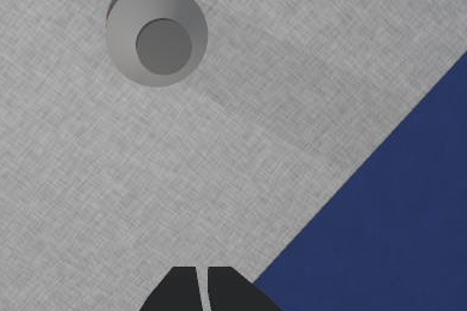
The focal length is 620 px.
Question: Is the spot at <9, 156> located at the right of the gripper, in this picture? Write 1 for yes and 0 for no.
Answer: 0

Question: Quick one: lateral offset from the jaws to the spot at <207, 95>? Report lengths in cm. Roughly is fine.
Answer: 4 centimeters right

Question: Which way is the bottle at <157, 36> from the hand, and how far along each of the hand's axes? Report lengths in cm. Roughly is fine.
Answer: 0 centimeters left / 1 centimeter up / 24 centimeters forward

